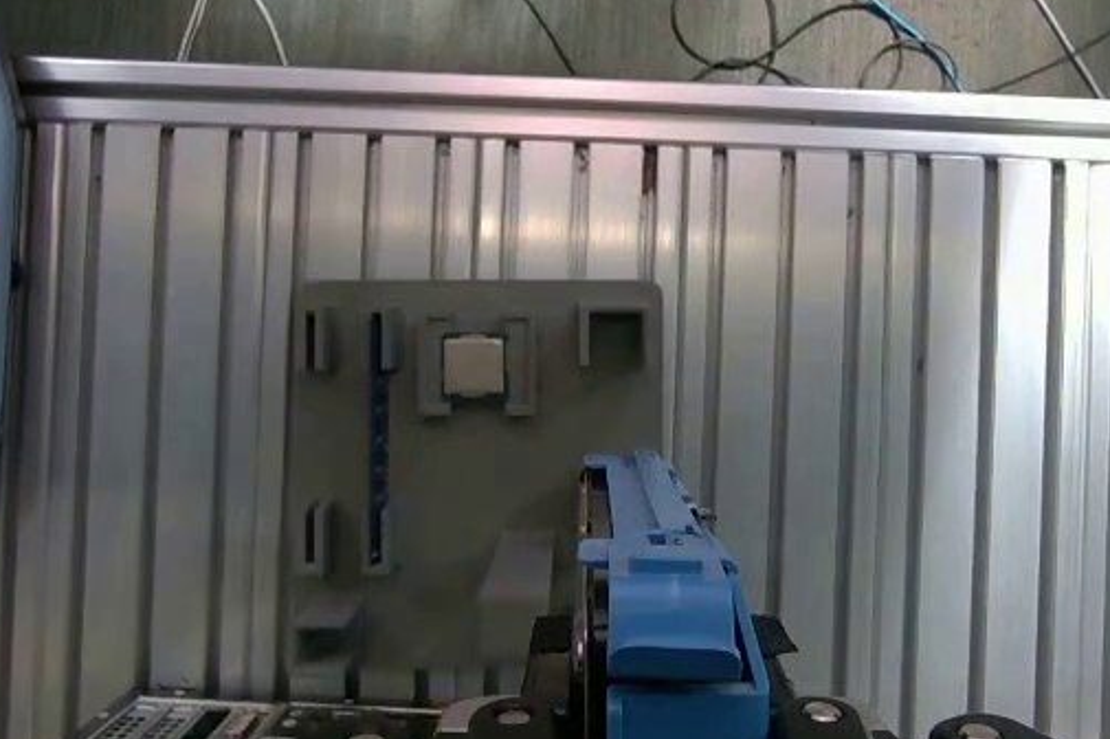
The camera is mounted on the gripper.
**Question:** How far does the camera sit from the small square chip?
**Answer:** About 48.0 cm

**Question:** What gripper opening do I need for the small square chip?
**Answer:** About 3.4 cm

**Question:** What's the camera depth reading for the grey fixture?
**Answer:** About 48.9 cm

